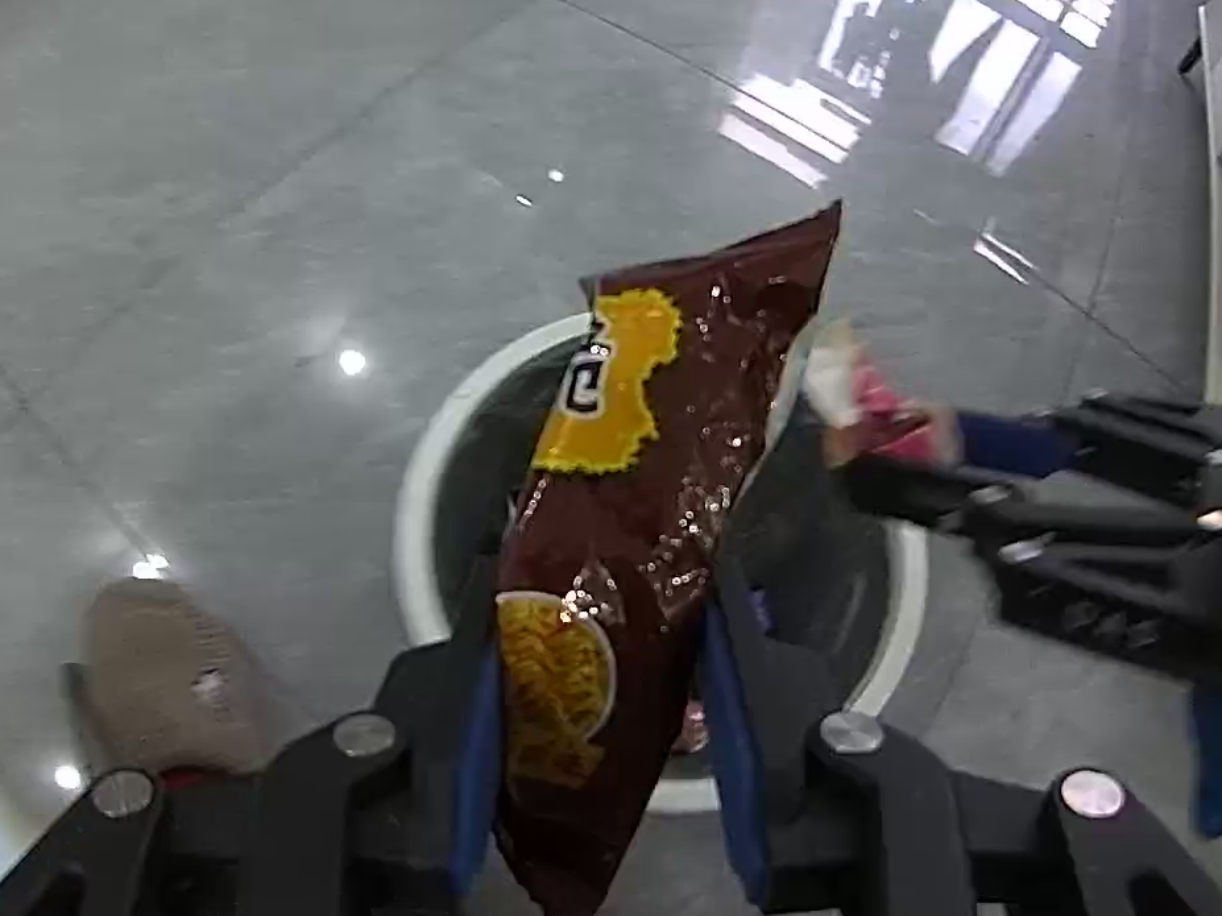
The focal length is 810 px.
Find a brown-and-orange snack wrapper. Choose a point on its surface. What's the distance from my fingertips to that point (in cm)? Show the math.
Where the fingertips would meet: at (604, 582), depth ≈ 13.1 cm
Brown-and-orange snack wrapper: at (651, 442), depth ≈ 11.0 cm
Forward = object depth - fingertip depth = 11.0 - 13.1 = -2.1 cm
Right of the fingertips ≈ 0.7 cm
Down from the fingertips ≈ -2.5 cm
Distance = √(forward² + right² + down²) = √((-2.1)² + 0.7² + (-2.5)²) = 3.3 cm
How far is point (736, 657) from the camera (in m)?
0.10
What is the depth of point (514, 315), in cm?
73.1
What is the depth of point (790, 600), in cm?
45.6
